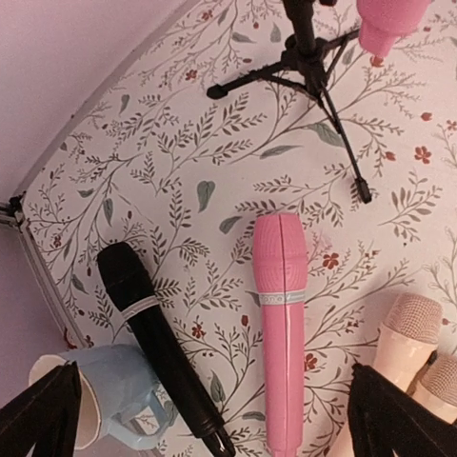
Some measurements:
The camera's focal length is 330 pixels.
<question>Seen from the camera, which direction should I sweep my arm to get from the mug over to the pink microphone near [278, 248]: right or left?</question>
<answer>Right</answer>
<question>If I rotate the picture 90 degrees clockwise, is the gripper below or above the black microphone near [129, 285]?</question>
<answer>Below</answer>
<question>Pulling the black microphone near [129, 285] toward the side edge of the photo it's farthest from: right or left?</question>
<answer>Right</answer>
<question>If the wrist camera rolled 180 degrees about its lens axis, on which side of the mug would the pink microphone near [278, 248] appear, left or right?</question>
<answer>Left</answer>
